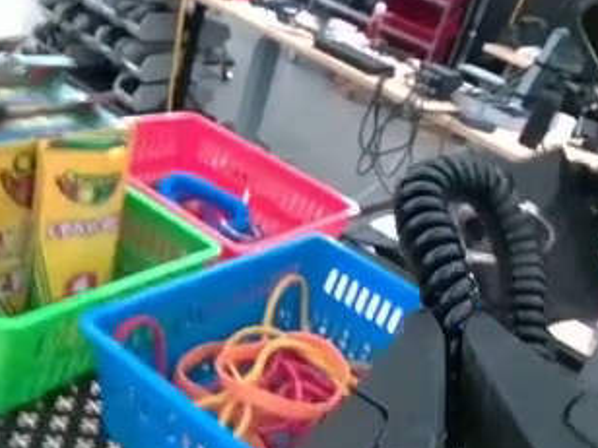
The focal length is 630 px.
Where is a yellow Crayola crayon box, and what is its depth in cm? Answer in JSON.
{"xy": [84, 163], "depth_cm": 24.7}
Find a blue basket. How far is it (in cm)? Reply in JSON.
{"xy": [204, 303], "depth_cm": 28.0}
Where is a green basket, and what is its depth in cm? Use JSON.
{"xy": [10, 357], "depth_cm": 22.3}
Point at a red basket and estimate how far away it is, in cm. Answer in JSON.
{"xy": [183, 144], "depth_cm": 43.5}
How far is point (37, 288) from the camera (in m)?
0.258
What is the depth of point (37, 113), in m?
0.256
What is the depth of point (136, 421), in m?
0.229
